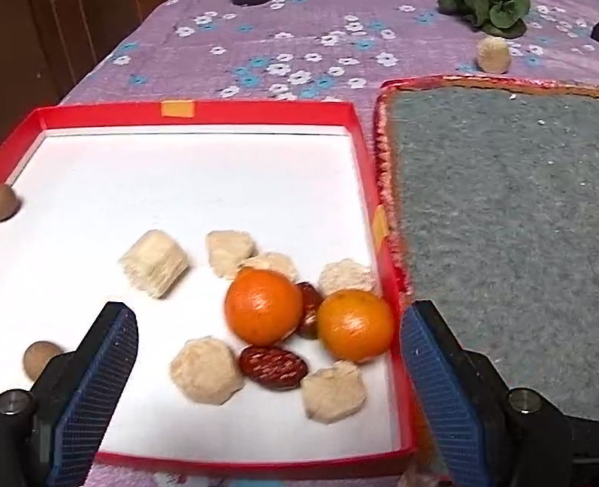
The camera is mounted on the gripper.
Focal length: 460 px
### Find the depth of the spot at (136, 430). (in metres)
approximately 0.182 metres

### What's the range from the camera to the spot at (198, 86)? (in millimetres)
approximately 419 millimetres

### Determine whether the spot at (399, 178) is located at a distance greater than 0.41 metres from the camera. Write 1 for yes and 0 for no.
0

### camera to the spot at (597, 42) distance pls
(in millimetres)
approximately 511 millimetres

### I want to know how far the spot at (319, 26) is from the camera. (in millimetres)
approximately 518 millimetres

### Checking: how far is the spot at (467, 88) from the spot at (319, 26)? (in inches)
approximately 8.8 inches

